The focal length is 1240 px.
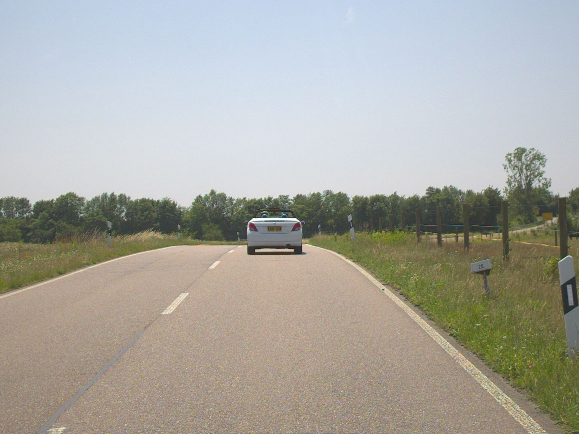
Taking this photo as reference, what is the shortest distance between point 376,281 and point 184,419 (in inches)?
531

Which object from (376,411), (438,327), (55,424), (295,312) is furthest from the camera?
(295,312)

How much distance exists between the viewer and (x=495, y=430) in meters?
8.05

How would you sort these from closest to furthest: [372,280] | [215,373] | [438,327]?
[215,373] < [438,327] < [372,280]

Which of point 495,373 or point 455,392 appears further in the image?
point 495,373

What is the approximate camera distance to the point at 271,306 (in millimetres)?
16829

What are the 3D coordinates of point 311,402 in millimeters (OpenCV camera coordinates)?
(158, 1328, 8933)

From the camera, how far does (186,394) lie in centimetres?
939

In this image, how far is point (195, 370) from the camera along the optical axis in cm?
1069

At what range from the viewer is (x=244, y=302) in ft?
57.5

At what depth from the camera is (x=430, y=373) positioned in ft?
34.4

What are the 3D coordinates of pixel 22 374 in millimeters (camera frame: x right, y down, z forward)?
(-2264, 1323, 10512)

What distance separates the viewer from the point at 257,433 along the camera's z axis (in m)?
7.86

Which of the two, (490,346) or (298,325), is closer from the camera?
(490,346)

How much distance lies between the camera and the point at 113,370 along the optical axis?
10.7m

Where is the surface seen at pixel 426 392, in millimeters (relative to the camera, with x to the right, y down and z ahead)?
(1058, 1345, 9571)

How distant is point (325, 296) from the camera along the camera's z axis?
18595mm

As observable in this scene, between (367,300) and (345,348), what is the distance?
5.60 m

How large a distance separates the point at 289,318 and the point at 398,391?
577 centimetres

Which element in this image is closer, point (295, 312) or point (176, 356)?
point (176, 356)

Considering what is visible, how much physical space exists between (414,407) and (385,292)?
10303 millimetres

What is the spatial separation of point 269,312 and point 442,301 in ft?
7.55

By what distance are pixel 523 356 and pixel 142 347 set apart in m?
3.88
